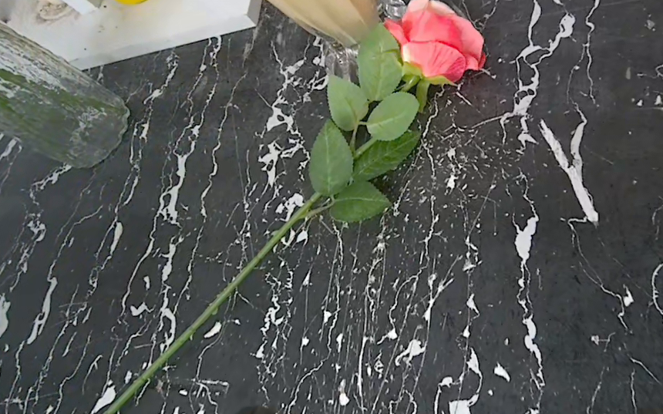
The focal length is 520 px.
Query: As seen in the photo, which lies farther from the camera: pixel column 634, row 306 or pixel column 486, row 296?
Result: Pixel column 486, row 296
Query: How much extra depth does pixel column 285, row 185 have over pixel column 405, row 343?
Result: 9.9 centimetres
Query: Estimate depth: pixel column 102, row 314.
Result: 50.6 centimetres
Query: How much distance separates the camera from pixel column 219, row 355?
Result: 43.0 centimetres
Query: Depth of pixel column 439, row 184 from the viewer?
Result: 37.8 centimetres
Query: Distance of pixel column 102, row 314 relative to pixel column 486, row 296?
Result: 33.2 centimetres
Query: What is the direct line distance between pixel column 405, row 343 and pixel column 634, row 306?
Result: 14.8 centimetres
